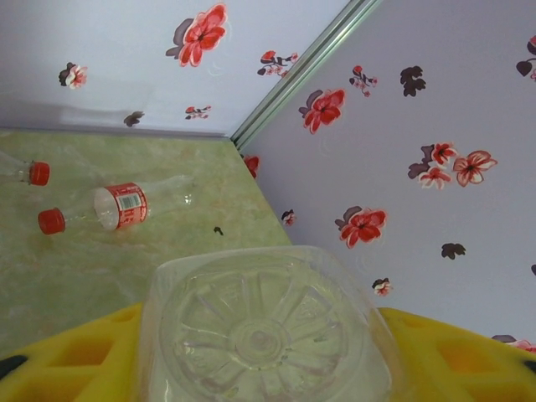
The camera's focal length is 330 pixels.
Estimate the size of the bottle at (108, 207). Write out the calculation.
True size ≈ 23.4 cm
Edge pixels: (39, 220), (193, 193)
Apparent size = √((193 - 39)² + (220 - 193)²) = 156 px
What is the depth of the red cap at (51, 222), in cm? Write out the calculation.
True size ≈ 3.0 cm
Edge pixels: (48, 209), (54, 233)
Apparent size = √((54 - 48)² + (233 - 209)²) = 25 px
Depth = focal length · true size / apparent size = 330 · 3.0 / 25 = 39.6 cm
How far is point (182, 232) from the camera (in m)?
0.566
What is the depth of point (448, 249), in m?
0.632
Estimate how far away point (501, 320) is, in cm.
59.6
